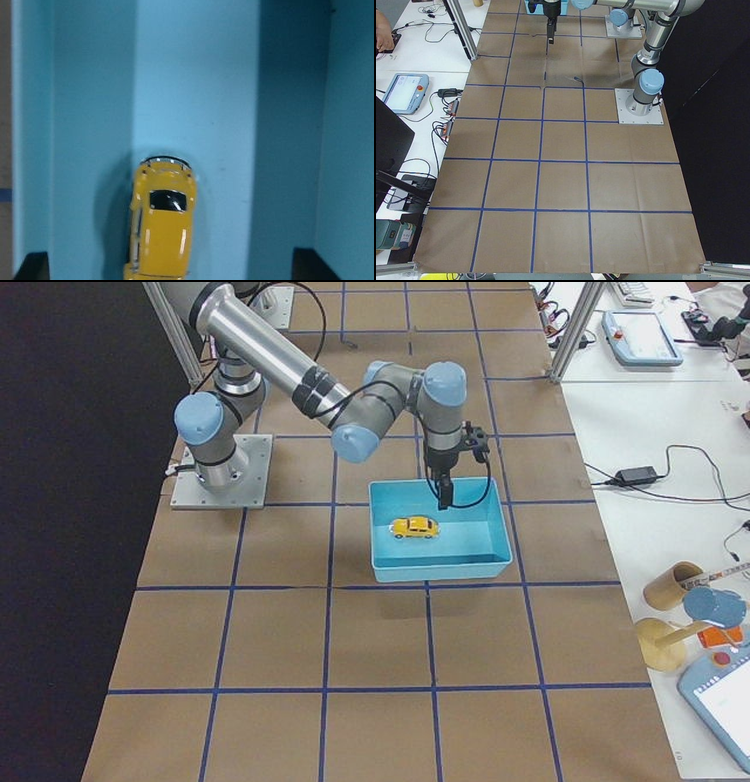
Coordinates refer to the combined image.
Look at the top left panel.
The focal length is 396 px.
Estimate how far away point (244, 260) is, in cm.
32.5
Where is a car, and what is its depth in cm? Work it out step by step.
Pixel: (161, 247)
Edge pixels: (130, 233), (192, 239)
Size in pixels = sqrt((192 - 130)^2 + (239 - 233)^2) = 62 px
True size ≈ 4.3 cm
Depth = focal length * true size / size in pixels = 396 * 4.3 / 62 = 27.5 cm
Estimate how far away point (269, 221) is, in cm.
32.5
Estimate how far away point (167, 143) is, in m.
0.309
